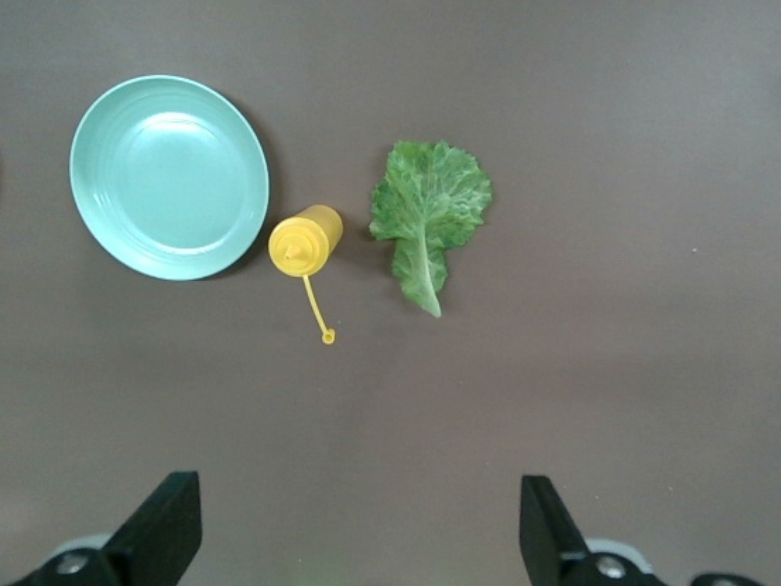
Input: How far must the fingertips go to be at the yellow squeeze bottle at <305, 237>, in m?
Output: 0.284
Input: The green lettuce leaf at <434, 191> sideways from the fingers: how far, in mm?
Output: right 47
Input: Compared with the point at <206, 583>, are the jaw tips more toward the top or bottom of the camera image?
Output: top
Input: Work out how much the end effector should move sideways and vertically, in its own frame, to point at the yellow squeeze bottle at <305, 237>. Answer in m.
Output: left 0.061, up 0.069
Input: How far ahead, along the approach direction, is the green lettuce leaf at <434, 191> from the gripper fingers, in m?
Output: 0.395
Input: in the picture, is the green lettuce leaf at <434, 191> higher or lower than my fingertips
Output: higher
